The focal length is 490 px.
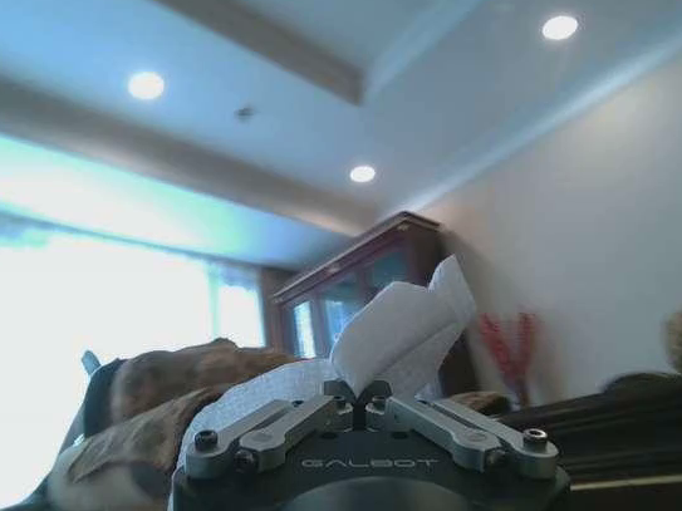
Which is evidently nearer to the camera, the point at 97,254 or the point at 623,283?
the point at 623,283

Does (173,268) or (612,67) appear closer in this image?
(612,67)

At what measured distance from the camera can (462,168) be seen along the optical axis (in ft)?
11.92

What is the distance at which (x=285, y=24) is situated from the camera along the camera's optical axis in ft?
8.51

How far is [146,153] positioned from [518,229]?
2.40 m

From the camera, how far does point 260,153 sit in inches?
130.93

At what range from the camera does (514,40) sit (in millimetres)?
2751

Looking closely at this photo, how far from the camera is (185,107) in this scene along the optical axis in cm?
284.3

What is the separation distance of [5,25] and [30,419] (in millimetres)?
2181

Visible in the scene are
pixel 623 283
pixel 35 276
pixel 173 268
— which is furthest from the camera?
pixel 173 268

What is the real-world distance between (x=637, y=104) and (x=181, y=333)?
3426 millimetres

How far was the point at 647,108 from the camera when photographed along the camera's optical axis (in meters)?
2.76

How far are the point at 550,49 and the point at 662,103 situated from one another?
2.171 ft

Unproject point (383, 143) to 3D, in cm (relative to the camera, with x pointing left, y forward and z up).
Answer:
(-28.9, 341.7, 76.4)

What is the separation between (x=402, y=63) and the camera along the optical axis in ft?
9.18

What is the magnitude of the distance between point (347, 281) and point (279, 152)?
42.14 inches

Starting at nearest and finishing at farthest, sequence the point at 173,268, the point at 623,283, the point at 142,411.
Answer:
the point at 142,411, the point at 623,283, the point at 173,268

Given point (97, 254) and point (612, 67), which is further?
point (97, 254)

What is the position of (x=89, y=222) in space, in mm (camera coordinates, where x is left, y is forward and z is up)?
(1791, 3452, 233)

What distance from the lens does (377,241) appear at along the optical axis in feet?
11.50

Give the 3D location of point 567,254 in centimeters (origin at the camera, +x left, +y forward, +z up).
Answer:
(-133.1, 292.7, 0.6)

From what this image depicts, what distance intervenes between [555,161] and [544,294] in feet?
2.75

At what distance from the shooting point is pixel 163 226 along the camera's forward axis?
11.890ft
